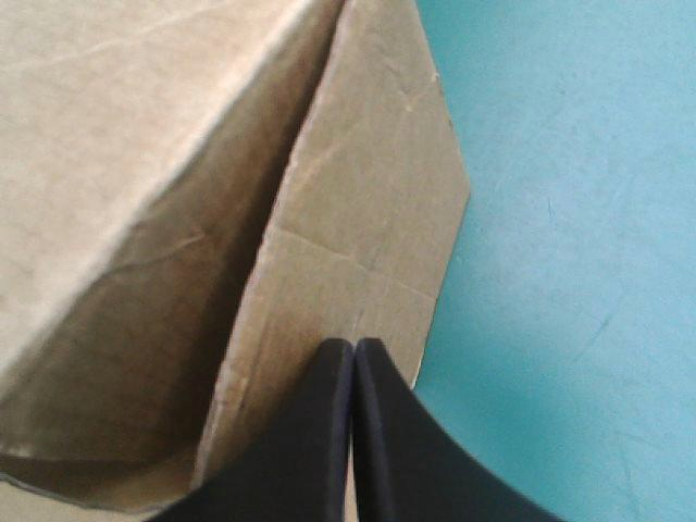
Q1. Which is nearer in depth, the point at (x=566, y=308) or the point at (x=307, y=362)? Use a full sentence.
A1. For the point at (x=566, y=308) versus the point at (x=307, y=362), closer to the camera is the point at (x=307, y=362).

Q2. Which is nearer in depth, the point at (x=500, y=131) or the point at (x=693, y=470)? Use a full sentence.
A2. For the point at (x=500, y=131) versus the point at (x=693, y=470), closer to the camera is the point at (x=693, y=470).

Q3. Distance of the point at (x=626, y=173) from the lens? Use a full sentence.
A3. The distance between the lens and the point at (x=626, y=173) is 24.3 centimetres.

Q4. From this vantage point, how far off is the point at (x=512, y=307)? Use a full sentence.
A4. In camera coordinates, the point at (x=512, y=307) has a depth of 24.6 centimetres.

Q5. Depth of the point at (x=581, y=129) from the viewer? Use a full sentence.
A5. The point at (x=581, y=129) lies at roughly 25.2 centimetres from the camera.

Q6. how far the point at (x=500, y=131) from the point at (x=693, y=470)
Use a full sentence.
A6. The point at (x=500, y=131) and the point at (x=693, y=470) are 16.5 centimetres apart.

